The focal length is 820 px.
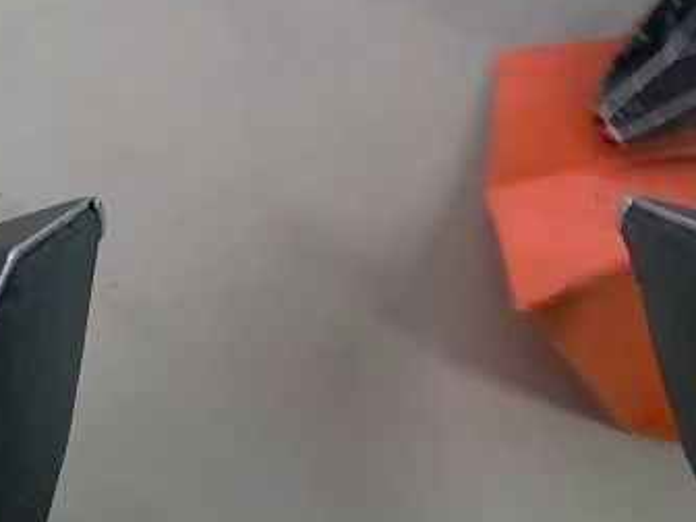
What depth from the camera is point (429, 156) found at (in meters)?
0.176

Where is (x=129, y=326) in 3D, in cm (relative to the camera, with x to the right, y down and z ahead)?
(-3.5, 1.0, 12.9)

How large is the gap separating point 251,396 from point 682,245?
0.070 m

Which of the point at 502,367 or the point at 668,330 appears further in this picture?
the point at 502,367

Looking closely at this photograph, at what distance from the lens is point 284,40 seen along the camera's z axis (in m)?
0.180

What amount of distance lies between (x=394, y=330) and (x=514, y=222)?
3.1cm

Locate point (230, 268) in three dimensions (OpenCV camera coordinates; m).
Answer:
(-0.021, 0.001, 0.143)

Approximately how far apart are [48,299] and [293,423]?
59 mm

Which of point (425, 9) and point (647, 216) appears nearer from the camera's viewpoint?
point (647, 216)

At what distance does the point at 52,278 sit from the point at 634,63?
0.433 ft

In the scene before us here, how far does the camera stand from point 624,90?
167 mm

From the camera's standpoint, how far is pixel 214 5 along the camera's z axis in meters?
0.177

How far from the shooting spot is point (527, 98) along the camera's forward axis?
183 millimetres

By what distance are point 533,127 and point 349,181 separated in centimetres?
4.4

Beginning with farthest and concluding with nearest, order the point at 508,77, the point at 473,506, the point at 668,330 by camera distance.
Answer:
the point at 508,77 → the point at 473,506 → the point at 668,330

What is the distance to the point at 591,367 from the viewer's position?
14.7cm

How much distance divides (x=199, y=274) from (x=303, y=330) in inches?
0.80

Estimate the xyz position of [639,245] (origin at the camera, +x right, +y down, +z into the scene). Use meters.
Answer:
(0.036, -0.002, 0.103)

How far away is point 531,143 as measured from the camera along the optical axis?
6.82 inches

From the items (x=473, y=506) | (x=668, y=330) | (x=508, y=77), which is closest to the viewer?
(x=668, y=330)

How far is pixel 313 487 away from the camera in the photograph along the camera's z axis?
12.7 cm

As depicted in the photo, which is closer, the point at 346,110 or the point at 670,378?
the point at 670,378

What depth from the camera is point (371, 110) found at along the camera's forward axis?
0.177 m
